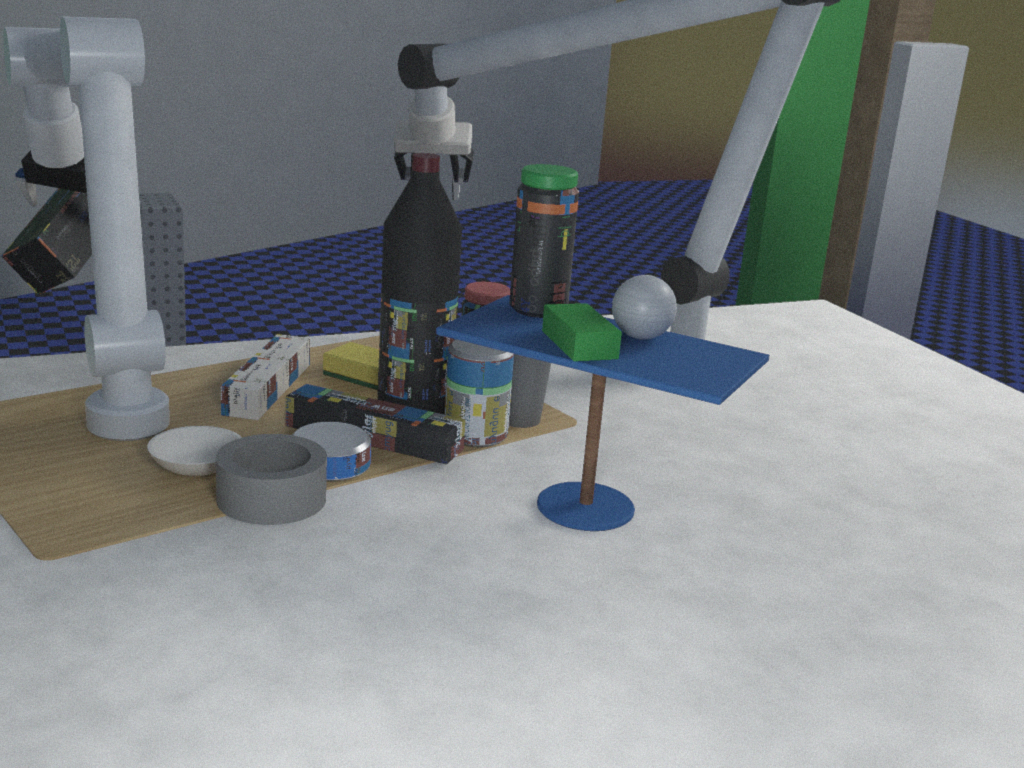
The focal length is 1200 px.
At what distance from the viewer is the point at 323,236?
16.610 ft

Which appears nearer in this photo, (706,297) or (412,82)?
(706,297)

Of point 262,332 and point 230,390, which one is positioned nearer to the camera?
point 230,390

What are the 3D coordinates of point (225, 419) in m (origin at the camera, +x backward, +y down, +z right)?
(-1.375, 0.041, -0.329)

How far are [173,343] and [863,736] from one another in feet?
9.17

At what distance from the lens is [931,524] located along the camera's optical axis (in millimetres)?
1261

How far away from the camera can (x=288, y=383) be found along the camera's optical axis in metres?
1.48

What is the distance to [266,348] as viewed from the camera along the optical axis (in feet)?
4.91

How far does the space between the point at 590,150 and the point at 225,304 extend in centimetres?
284.9

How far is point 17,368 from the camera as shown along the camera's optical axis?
4.862 ft

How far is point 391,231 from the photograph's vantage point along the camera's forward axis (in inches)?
51.56

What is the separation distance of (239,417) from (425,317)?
25.0 cm

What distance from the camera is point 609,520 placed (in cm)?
119.8

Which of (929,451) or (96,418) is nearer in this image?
(96,418)

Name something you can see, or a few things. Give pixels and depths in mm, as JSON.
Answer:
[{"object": "sponge", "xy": [353, 364], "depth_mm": 1499}]

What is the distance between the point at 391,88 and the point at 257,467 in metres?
4.14

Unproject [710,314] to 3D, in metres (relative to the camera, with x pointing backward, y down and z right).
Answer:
(-1.908, -0.111, 0.316)

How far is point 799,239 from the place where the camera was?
3298 mm
